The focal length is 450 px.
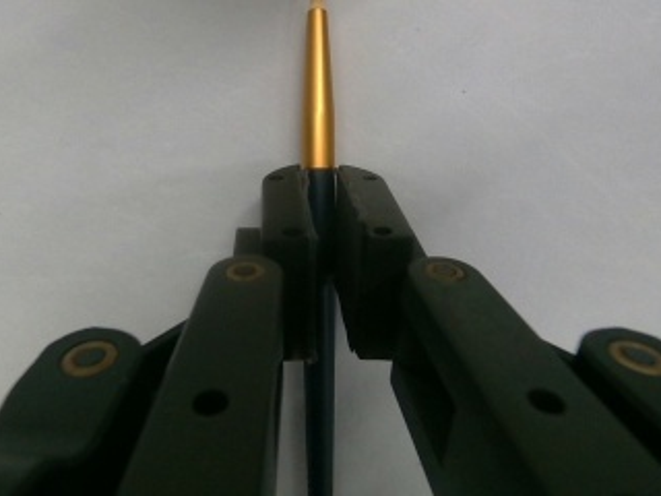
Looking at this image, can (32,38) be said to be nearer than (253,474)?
No

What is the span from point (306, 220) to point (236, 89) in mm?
40

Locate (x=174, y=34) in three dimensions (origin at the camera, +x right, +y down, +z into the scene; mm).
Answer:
(-36, -49, 100)

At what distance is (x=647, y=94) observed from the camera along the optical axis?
118mm

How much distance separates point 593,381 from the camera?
66mm

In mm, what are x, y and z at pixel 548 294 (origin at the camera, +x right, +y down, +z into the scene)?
(55, 12, 118)

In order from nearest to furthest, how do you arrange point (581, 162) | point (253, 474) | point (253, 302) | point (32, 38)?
1. point (253, 474)
2. point (253, 302)
3. point (32, 38)
4. point (581, 162)

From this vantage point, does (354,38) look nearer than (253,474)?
No

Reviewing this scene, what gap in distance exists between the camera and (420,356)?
0.263 feet

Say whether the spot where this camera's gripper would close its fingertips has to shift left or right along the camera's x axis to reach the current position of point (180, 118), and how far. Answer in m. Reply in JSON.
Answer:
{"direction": "left", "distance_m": 0.031}

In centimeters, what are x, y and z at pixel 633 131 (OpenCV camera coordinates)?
(7.5, -2.9, 11.8)

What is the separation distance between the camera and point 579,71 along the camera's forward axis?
0.376 ft

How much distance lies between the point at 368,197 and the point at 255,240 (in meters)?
0.025

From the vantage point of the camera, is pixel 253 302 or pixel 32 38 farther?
pixel 32 38

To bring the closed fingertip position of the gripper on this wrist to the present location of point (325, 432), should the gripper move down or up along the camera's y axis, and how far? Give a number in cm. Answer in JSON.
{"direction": "down", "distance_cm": 4.8}

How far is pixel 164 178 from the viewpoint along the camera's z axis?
0.334ft

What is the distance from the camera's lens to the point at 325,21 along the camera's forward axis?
0.104 metres

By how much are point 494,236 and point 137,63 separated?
3.73 inches

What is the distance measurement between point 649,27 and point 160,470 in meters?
0.142

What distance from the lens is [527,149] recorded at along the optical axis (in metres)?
0.114

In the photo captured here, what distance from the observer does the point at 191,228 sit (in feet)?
0.340

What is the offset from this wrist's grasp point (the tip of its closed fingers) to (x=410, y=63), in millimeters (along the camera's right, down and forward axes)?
(23, -40, 1)

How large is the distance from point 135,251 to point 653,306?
13.2cm

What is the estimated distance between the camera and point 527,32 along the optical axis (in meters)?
0.112

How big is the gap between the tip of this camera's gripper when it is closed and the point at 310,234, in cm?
2.5

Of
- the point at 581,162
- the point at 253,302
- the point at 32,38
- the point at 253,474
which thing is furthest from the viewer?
the point at 581,162

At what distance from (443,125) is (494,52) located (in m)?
0.021
